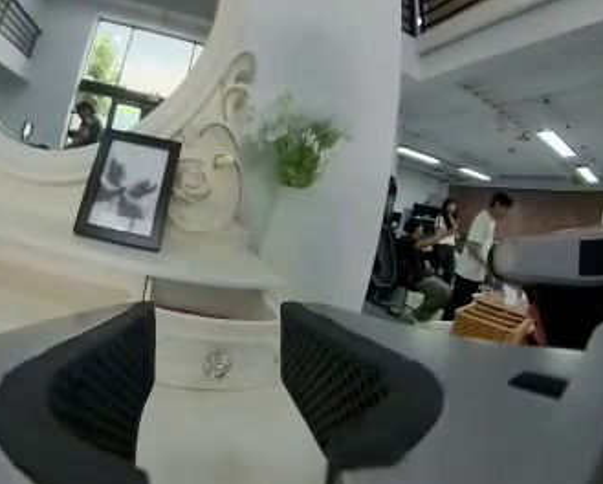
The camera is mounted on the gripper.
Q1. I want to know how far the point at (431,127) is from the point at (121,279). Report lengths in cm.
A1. 501.4 centimetres

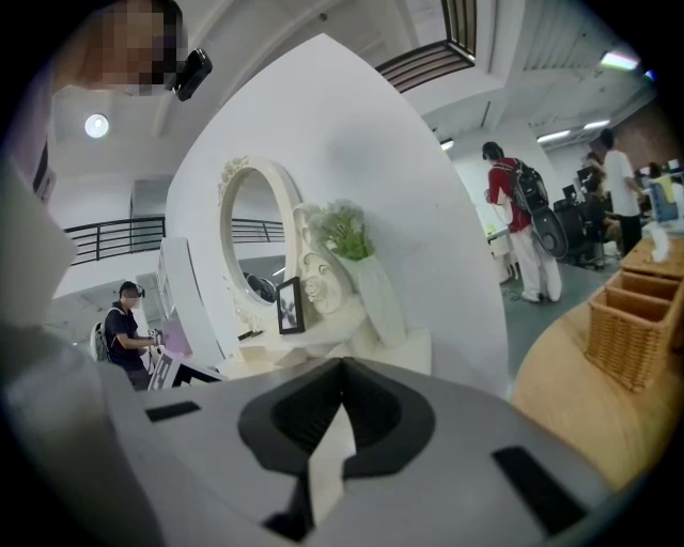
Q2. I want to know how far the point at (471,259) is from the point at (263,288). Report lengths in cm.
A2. 71.7 centimetres

